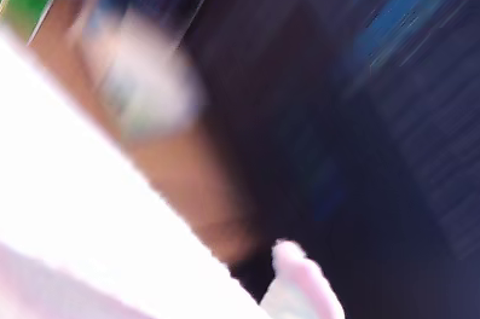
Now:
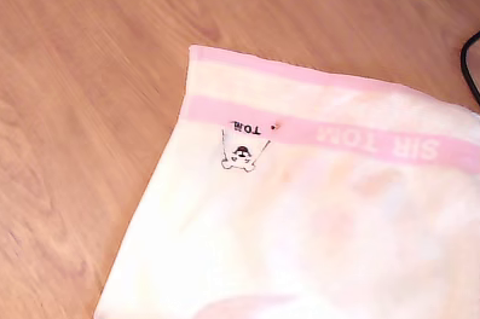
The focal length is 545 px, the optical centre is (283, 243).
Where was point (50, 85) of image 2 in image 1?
out of view
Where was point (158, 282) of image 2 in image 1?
out of view
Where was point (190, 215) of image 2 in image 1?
out of view
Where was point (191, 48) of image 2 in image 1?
out of view
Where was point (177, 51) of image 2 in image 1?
out of view
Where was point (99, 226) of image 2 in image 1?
out of view
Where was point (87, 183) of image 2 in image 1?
out of view
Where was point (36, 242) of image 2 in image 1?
out of view
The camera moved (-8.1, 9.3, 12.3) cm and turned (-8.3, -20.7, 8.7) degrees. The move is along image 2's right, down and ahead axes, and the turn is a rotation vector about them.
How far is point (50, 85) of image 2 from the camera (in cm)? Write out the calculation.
In image 1: out of view, so can't triangulate
Depth ≈ 38.2 cm
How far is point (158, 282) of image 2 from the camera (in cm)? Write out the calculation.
In image 1: out of view, so can't triangulate
Depth ≈ 34.5 cm
